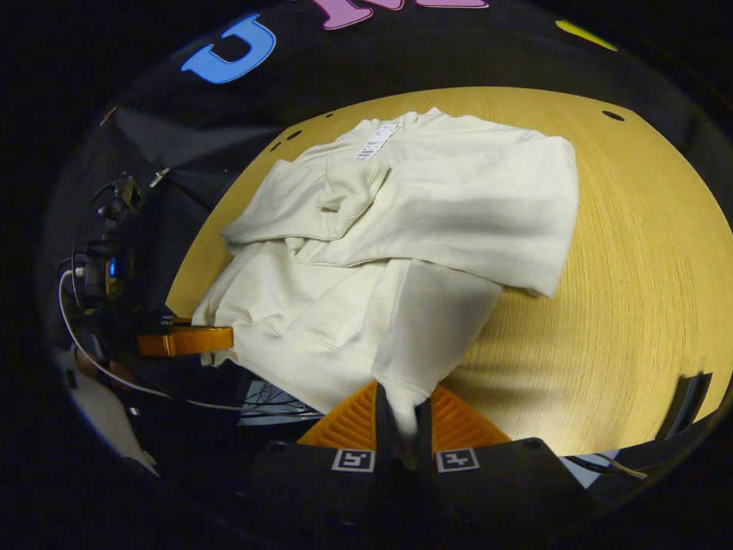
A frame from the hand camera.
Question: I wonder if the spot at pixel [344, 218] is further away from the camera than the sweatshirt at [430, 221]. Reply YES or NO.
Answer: YES

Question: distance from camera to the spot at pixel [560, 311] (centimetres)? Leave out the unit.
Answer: 14.1

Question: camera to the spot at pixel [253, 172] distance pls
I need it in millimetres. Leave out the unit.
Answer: 603

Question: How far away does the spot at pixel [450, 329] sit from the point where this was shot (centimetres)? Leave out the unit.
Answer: 15.7

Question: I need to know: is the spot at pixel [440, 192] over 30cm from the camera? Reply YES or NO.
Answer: NO

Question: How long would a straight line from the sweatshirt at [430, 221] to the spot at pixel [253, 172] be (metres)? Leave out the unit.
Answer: 0.622

